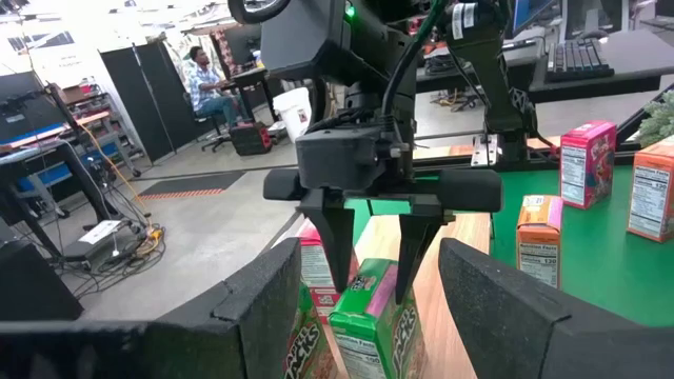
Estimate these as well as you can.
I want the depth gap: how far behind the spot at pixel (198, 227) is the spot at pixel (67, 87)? The spot at pixel (67, 87) is farther by 1.61 m.
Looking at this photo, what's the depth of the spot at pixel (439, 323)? Estimated at 0.37 m.
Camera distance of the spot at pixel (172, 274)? It's 2.41 m away.
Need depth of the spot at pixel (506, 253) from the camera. Maybe 0.51 m.
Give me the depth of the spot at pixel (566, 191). Looks like 0.56 m.
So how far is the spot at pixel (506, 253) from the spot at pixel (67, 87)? About 5.89 m apart.
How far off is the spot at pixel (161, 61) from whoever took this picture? Somewhere near 5.27 m.
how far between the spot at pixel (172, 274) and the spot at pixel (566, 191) Roughly 2.50 m.
